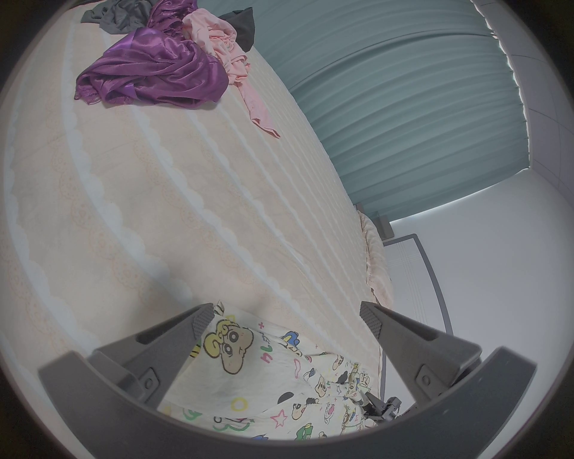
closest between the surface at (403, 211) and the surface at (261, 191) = the surface at (261, 191)
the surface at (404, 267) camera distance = 104.3 centimetres
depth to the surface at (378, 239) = 107.4 centimetres
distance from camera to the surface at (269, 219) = 24.2 centimetres
